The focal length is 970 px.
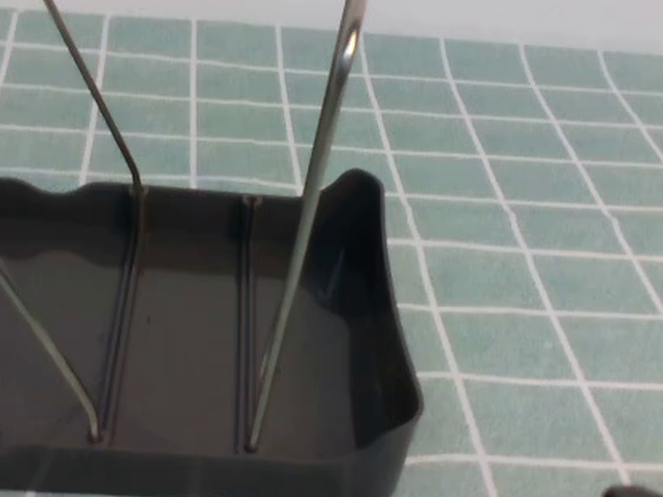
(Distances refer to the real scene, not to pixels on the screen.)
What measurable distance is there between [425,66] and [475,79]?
1.36 inches

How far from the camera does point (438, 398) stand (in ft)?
1.38

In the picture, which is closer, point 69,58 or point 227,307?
point 227,307

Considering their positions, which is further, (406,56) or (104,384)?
(406,56)

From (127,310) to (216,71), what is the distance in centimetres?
23.4

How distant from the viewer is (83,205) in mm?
469

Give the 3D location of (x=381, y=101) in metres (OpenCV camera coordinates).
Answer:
(0.031, -0.093, 0.622)

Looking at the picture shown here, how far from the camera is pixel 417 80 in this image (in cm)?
65.4

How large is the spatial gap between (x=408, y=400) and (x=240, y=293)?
0.11 metres

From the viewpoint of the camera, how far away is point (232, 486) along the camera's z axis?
1.146 feet

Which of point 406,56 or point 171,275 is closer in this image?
point 171,275

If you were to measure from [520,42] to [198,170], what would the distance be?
30.3 cm

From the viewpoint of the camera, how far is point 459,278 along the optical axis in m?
0.49

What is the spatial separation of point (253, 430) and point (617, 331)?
0.674 feet

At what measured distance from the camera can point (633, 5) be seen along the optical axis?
0.71 meters

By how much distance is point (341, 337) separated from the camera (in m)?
0.44

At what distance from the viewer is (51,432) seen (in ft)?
1.22

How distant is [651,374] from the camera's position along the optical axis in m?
0.46

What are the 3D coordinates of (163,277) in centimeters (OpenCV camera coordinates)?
(-7.9, 1.3, 45.3)

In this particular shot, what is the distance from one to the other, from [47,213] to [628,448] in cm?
28.9

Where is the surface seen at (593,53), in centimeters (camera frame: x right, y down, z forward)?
(19.1, -14.2, 73.3)
